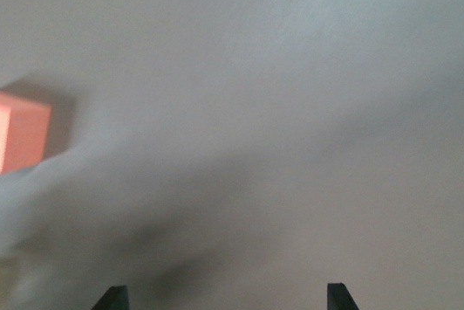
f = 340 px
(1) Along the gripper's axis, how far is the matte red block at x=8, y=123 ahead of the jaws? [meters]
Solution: 0.138
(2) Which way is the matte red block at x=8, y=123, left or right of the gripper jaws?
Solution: left
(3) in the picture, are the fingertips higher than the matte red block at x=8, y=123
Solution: no
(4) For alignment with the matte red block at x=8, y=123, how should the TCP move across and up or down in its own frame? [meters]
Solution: 0.198 to the left; 0.082 up
